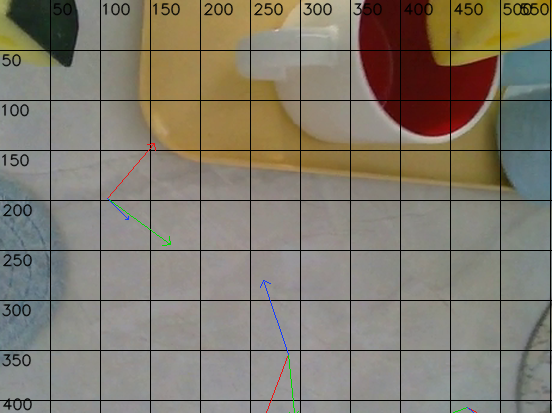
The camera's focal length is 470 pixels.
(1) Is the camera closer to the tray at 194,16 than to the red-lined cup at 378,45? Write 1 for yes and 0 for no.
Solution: 1
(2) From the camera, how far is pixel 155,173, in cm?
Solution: 24.2 centimetres
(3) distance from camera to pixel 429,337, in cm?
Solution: 34.7 centimetres
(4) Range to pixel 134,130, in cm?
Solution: 23.4 centimetres
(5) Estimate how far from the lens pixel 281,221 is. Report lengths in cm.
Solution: 27.9 centimetres
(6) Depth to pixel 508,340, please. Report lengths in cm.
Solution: 39.0 centimetres
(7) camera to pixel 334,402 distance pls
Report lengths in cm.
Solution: 31.5 centimetres
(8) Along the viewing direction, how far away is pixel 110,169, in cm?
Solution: 23.1 centimetres
